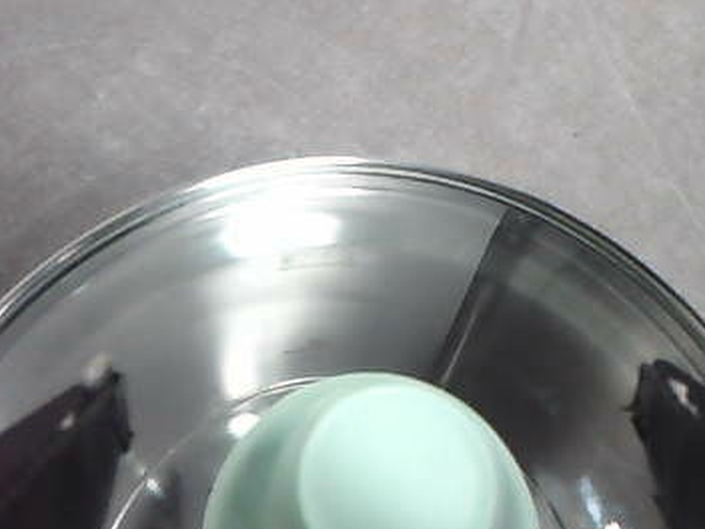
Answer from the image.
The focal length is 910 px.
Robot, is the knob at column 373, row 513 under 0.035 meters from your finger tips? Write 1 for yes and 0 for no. 1
